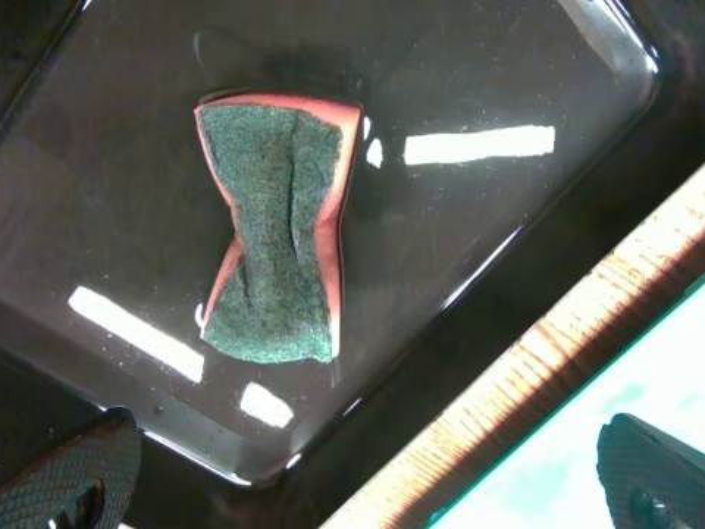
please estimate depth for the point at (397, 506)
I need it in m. 0.25
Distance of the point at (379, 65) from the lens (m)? 0.17
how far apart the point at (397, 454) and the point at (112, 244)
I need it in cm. 14
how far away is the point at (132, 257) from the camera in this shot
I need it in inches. 7
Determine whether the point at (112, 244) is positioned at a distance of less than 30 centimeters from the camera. yes
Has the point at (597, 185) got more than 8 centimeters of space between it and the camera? yes
